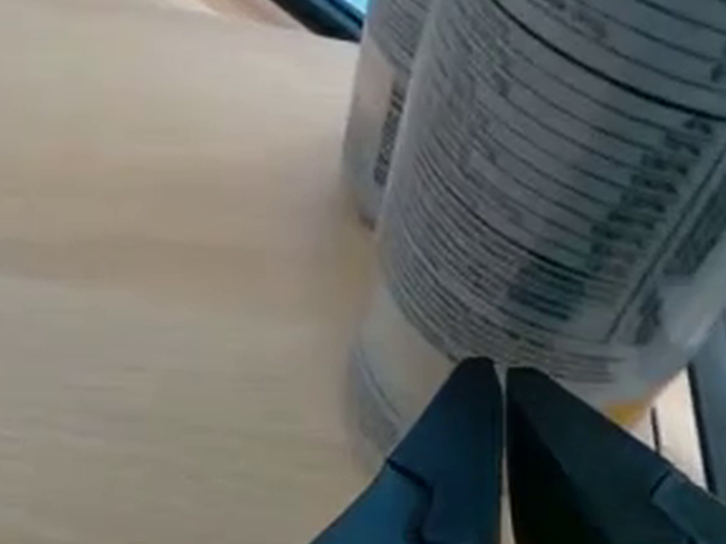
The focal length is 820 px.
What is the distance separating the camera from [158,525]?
15.2 centimetres

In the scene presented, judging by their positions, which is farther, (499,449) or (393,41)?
(393,41)

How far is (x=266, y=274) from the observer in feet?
0.623

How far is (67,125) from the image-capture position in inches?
8.35

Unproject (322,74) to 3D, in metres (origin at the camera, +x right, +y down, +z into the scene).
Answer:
(-0.011, -0.057, 0.238)

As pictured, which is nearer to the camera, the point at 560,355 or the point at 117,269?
the point at 560,355

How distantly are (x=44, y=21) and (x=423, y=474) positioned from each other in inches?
8.20

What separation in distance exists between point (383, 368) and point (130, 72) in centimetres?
12.2

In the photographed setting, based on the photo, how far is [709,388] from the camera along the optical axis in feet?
0.485

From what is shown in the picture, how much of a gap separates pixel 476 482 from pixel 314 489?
0.093 meters

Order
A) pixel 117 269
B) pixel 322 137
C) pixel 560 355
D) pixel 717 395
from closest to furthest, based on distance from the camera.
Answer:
pixel 560 355
pixel 717 395
pixel 117 269
pixel 322 137

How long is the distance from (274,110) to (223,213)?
41mm

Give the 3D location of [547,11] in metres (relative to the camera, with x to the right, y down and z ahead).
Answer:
(0.021, -0.029, 0.089)

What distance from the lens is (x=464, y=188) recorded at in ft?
0.374

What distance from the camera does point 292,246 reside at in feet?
0.642

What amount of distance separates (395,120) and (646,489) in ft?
0.397

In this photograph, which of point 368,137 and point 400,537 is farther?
point 368,137

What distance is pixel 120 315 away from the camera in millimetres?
179

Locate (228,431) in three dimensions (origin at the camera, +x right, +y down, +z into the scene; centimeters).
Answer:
(-2.6, 3.1, 16.4)

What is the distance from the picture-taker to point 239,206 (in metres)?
0.202

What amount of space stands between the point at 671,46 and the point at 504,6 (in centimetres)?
2.2

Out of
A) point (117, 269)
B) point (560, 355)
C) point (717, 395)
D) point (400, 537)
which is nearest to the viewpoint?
point (400, 537)

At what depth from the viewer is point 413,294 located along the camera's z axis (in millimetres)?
136
